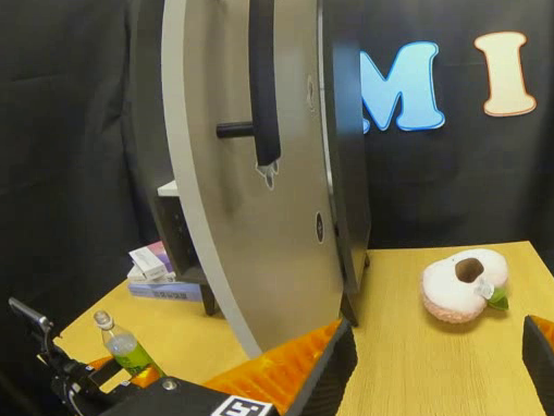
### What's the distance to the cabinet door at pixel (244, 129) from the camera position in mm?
Roughly 203mm from the viewpoint.

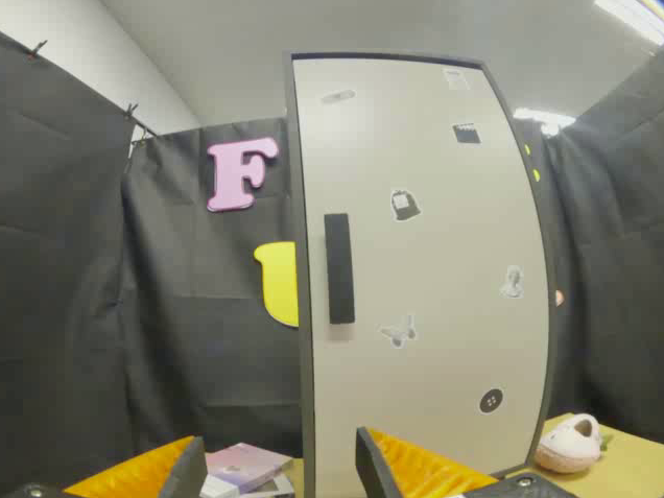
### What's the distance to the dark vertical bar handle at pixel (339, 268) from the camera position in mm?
Roughly 437mm from the viewpoint.

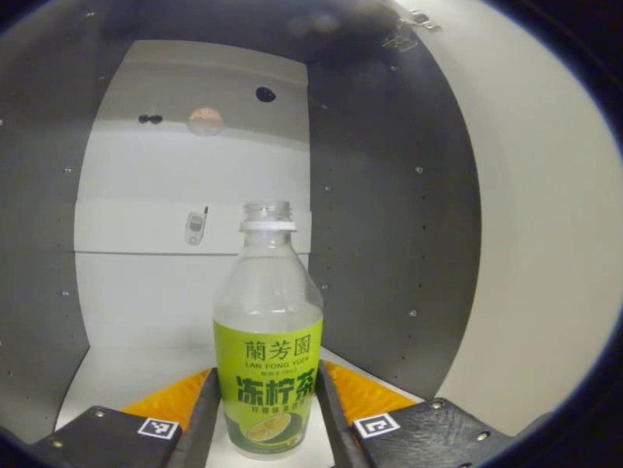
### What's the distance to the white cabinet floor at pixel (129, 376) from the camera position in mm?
Roughly 189mm from the viewpoint.

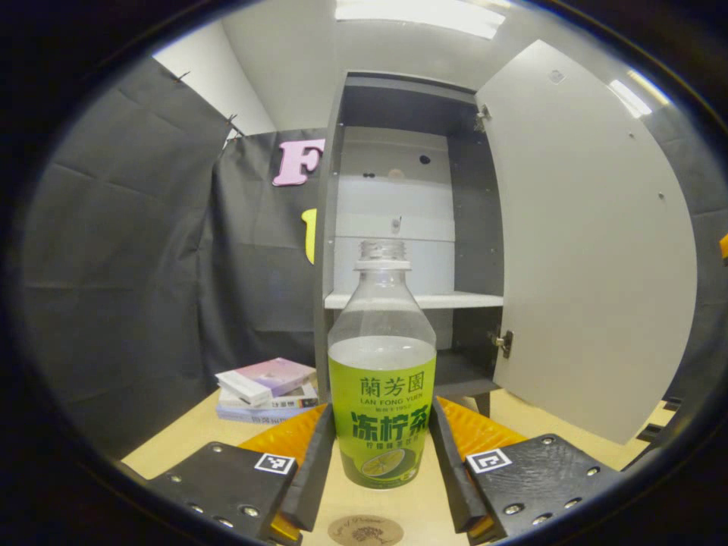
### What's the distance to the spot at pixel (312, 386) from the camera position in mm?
Roughly 579mm from the viewpoint.

